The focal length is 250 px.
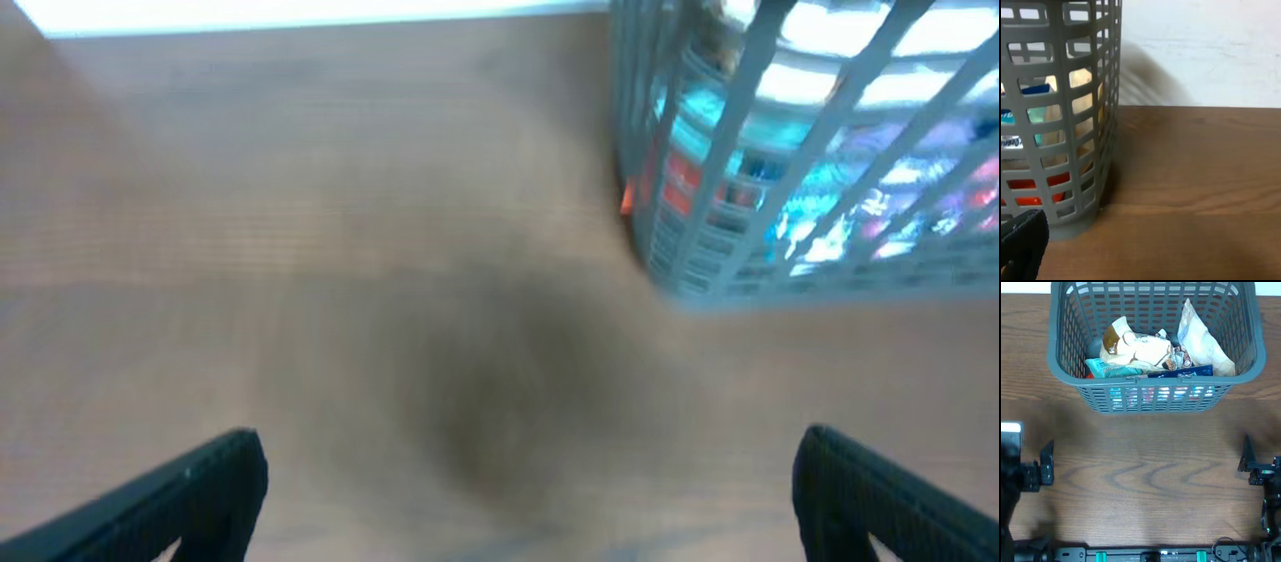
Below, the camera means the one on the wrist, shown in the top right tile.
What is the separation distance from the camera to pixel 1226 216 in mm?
316

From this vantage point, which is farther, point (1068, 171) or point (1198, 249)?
point (1198, 249)

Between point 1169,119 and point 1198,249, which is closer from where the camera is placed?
point 1198,249

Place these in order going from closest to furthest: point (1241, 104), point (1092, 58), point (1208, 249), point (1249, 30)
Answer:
point (1092, 58)
point (1208, 249)
point (1249, 30)
point (1241, 104)

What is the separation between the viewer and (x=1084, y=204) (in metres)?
0.277

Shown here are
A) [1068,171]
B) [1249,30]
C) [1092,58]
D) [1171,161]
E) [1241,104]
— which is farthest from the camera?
[1241,104]

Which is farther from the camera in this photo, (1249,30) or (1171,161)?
(1249,30)

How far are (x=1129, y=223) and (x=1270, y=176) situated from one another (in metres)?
0.231

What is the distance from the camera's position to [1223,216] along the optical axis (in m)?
0.316

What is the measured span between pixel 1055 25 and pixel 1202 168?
1.005 ft

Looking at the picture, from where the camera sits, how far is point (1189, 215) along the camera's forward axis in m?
0.322

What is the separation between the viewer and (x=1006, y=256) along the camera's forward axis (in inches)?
3.10

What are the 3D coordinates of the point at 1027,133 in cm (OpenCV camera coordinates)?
(-8.4, -0.5, 20.4)

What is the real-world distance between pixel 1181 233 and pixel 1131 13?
1.463 ft

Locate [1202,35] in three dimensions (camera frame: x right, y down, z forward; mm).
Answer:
(134, -229, 536)

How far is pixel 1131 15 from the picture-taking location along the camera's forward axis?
53.1 centimetres

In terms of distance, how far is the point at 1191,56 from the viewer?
0.561 meters

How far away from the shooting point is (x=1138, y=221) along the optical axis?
318 mm

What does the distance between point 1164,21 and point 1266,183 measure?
38.5 centimetres

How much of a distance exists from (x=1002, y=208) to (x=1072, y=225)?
0.232ft

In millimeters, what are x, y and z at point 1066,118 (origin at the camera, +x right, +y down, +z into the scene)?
(-57, -17, 208)

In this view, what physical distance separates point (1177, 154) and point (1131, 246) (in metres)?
0.197

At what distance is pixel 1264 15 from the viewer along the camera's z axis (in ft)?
1.642
